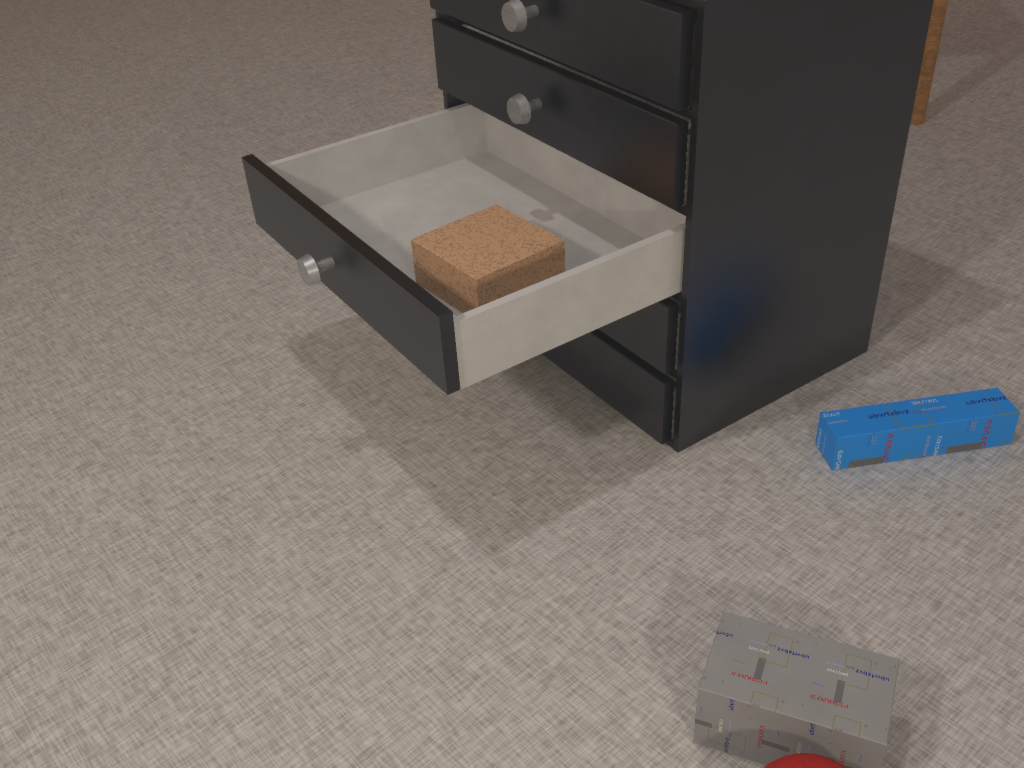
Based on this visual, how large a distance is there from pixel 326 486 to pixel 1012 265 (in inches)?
34.02

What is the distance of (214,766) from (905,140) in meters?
0.811

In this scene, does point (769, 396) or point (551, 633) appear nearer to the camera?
point (551, 633)

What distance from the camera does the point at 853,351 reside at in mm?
1097

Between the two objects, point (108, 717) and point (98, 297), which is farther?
point (98, 297)

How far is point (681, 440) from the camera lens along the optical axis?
0.988 m

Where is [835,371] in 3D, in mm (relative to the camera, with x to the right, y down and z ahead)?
(345, -13, 1087)

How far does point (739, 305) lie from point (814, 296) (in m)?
0.110

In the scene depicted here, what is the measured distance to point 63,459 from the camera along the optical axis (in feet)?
3.394

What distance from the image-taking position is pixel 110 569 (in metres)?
0.907

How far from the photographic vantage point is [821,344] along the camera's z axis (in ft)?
3.453

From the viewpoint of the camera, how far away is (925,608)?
2.707 ft

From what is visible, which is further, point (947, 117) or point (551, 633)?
point (947, 117)

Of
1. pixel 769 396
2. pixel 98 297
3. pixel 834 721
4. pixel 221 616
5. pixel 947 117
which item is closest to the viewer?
pixel 834 721

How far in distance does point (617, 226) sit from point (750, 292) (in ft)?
0.484

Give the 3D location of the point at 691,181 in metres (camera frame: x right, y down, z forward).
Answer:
(0.145, -0.164, 0.826)

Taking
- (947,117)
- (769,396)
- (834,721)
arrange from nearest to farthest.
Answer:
(834,721) → (769,396) → (947,117)

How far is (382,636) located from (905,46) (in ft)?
2.231

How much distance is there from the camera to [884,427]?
947mm

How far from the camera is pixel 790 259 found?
3.119ft

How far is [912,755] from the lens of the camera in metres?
0.720

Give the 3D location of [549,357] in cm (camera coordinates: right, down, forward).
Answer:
(4.1, -2.9, 111.4)

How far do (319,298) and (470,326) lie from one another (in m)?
0.533
